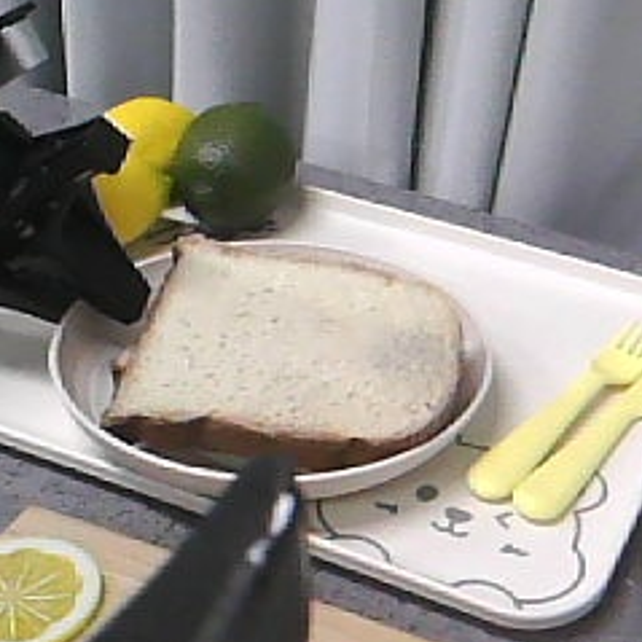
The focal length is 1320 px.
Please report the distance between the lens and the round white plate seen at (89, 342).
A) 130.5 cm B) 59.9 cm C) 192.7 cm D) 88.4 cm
B
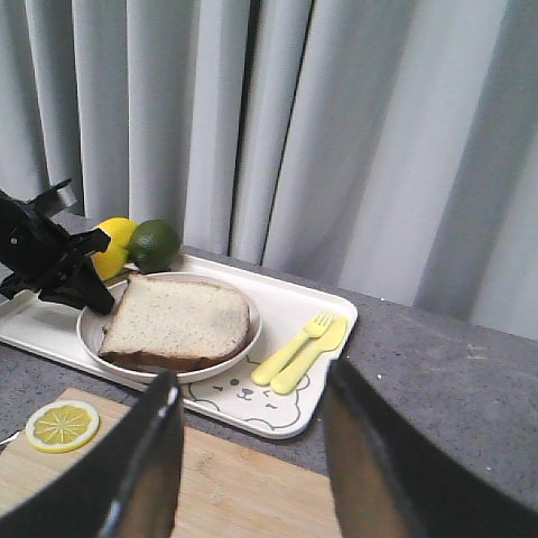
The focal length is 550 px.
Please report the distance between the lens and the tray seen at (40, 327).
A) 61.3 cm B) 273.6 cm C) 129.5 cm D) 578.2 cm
A
